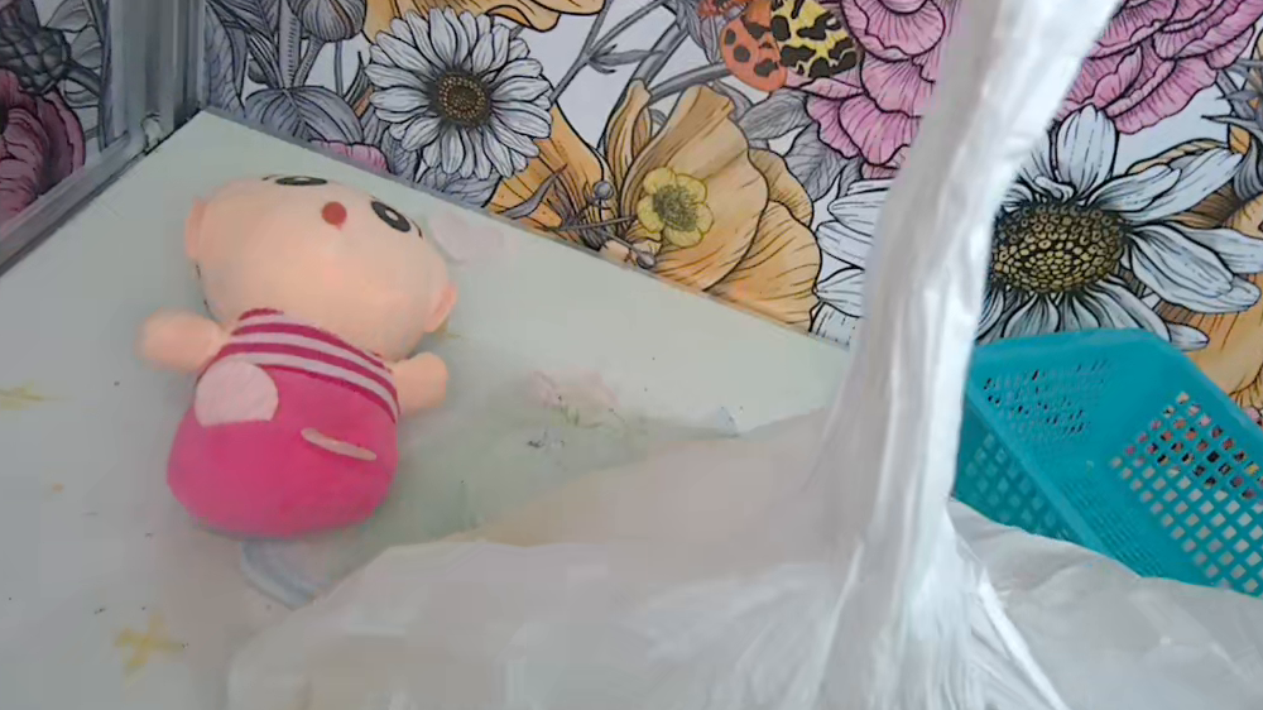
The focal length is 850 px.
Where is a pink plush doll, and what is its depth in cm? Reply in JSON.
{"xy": [318, 269], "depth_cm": 39.2}
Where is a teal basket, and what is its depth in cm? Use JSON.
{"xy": [1118, 459], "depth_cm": 68.5}
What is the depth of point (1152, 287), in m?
0.667
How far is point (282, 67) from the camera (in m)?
0.587
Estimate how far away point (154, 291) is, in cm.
44.4
